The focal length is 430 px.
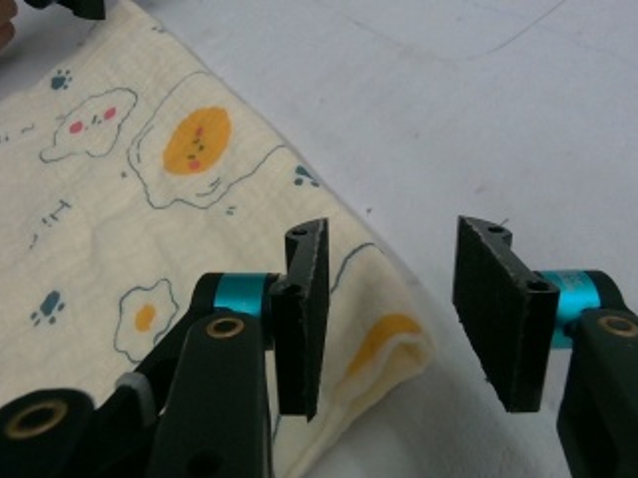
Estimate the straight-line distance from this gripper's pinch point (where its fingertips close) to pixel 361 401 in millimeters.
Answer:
35

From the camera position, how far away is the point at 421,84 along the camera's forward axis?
0.170 metres

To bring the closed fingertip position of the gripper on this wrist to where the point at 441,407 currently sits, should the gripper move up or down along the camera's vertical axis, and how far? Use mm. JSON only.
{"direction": "down", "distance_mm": 37}

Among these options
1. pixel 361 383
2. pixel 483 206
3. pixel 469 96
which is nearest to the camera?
pixel 361 383

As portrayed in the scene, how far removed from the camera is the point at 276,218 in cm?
15.8

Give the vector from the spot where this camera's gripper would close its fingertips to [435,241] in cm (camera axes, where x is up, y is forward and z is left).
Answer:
(0.5, 2.2, -2.0)

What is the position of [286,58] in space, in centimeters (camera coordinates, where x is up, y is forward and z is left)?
(8.8, 21.2, 1.6)

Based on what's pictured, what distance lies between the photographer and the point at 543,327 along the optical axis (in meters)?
0.068

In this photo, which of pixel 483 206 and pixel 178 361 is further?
pixel 483 206

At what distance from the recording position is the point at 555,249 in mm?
118

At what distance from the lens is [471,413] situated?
0.106 meters

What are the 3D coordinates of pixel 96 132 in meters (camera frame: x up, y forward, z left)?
(0.057, 0.238, 0.117)

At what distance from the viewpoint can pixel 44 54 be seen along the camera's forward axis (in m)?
0.316

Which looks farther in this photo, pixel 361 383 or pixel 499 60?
pixel 499 60

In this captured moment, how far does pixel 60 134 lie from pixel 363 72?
17.6 centimetres

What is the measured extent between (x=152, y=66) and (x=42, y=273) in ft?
0.424

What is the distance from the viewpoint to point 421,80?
0.563 feet

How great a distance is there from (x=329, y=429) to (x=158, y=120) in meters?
0.175

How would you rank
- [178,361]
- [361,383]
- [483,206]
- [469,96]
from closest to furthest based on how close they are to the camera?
[178,361] < [361,383] < [483,206] < [469,96]

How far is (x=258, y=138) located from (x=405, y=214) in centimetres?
7.7

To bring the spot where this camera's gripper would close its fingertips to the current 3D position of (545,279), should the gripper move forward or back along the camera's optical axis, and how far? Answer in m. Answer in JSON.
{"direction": "back", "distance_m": 0.042}

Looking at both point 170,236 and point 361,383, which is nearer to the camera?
point 361,383

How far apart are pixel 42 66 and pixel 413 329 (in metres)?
0.326

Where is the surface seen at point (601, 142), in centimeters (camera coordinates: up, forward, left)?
(3.0, 13.0, -8.9)

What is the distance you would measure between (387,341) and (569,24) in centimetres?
14.5

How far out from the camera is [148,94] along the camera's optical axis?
238 millimetres

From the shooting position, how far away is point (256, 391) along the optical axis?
0.053m
